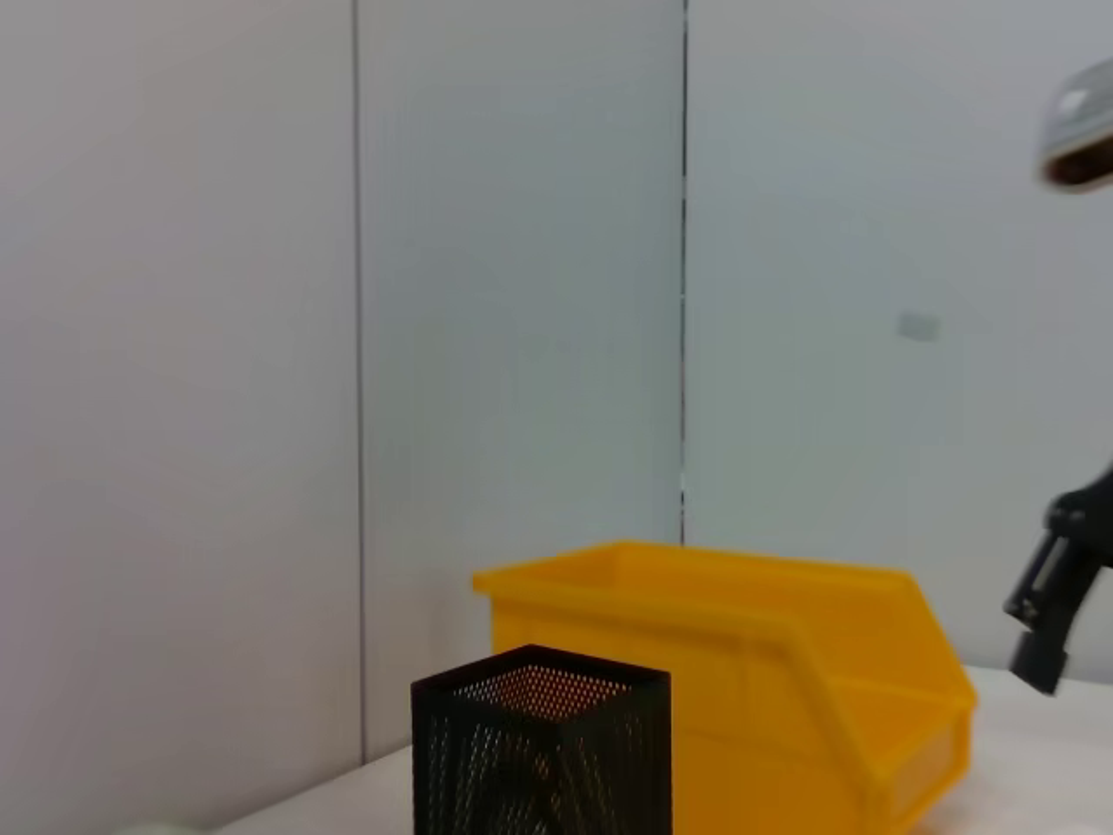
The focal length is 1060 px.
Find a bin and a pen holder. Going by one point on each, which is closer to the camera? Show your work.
Bin: pixel (766, 698), depth ≈ 46.0 cm
Pen holder: pixel (541, 750), depth ≈ 36.2 cm
Compare the depths: 36.2 < 46.0
Closer: pen holder
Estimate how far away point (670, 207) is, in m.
0.92
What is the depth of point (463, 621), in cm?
69.9
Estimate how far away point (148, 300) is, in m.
0.51
